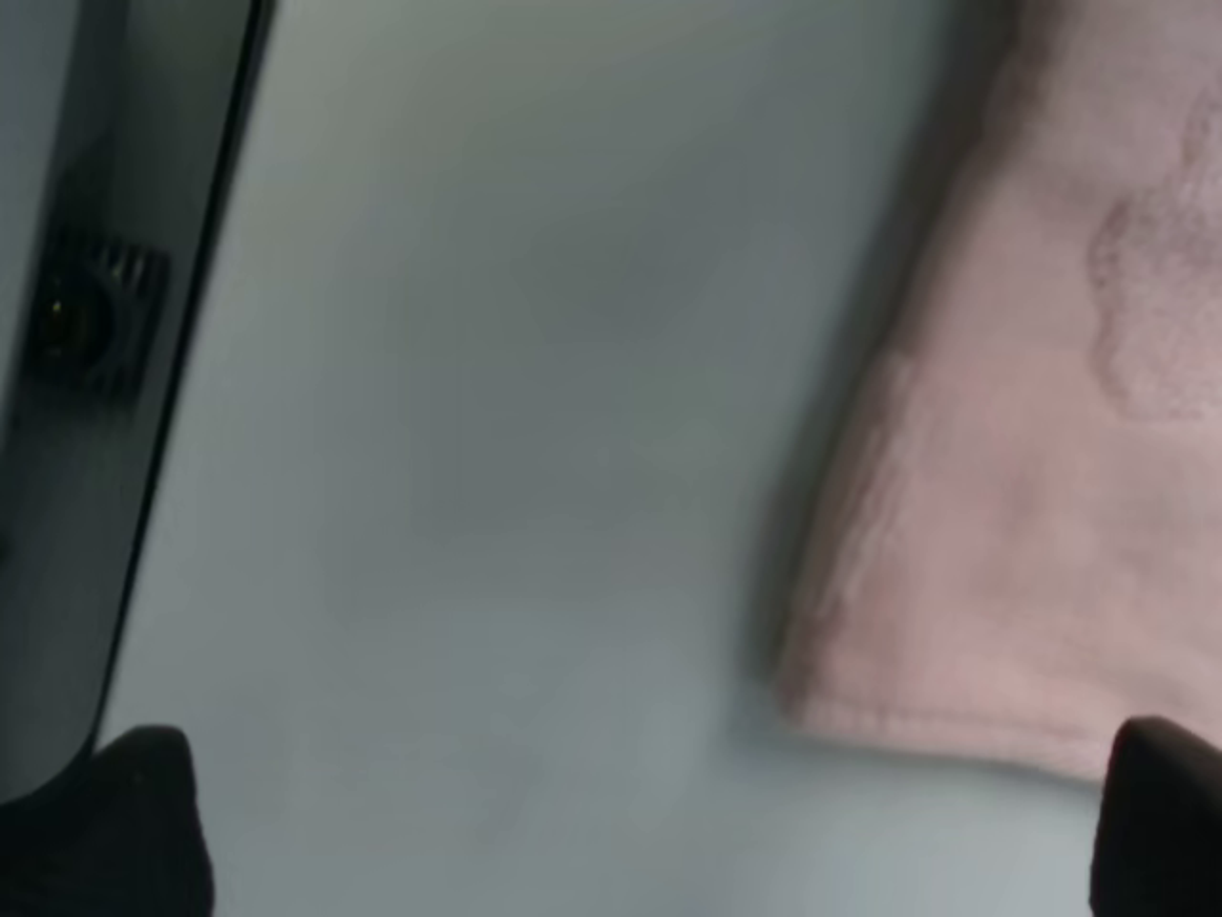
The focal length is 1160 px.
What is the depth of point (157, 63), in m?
0.15
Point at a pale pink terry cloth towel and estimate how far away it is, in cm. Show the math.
Location: (1012, 591)
Edges: (1000, 90), (1000, 759)
Size in the image = 759 - 90 = 669 px
Physical size ≈ 9.4 cm
Depth = focal length * physical size / size in the image = 1160 * 9.4 / 669 = 16.3 cm
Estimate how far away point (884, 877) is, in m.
0.18
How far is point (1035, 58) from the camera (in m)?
0.15
